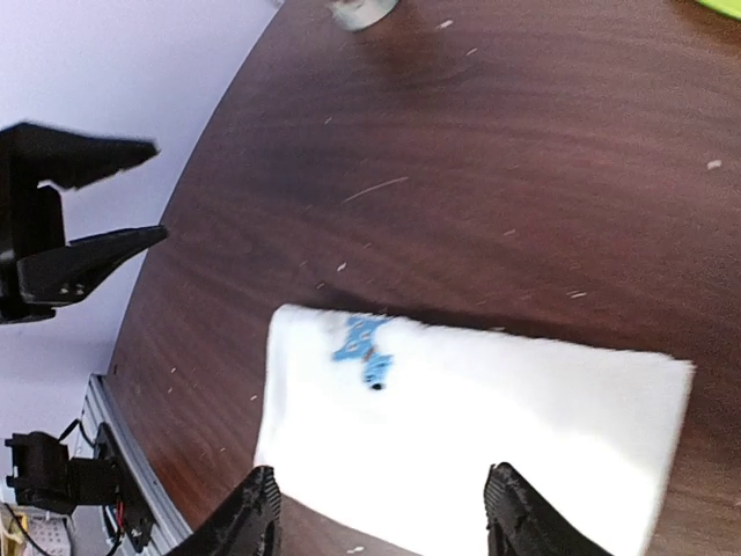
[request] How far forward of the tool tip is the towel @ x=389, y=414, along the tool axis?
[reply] 97 millimetres.
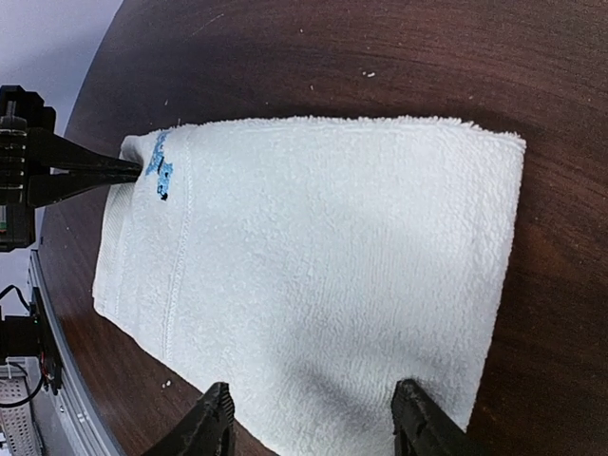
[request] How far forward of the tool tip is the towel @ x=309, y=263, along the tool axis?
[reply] 36 millimetres.
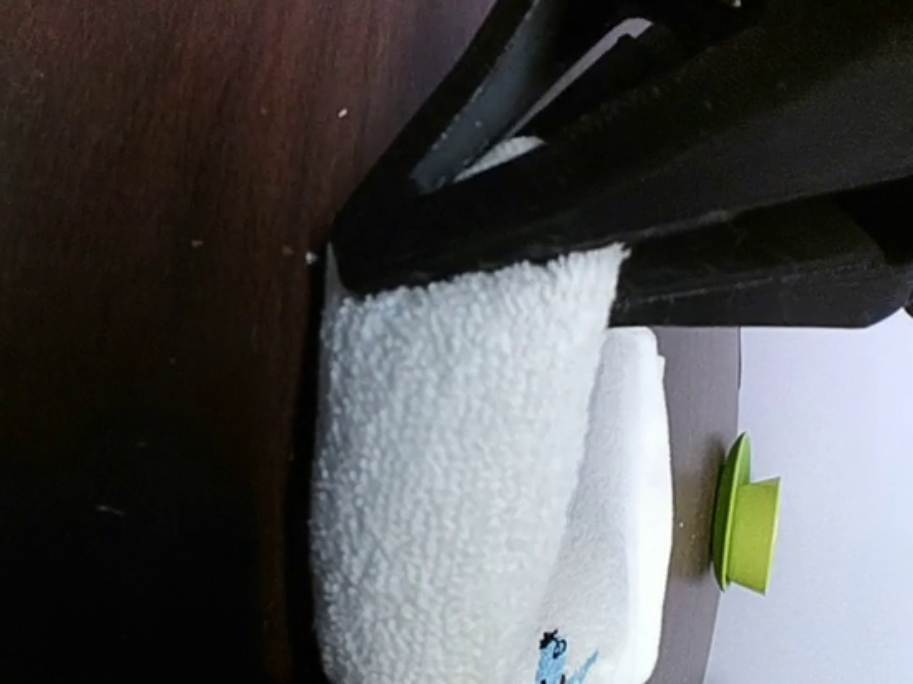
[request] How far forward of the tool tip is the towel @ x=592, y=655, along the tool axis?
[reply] 36 millimetres.
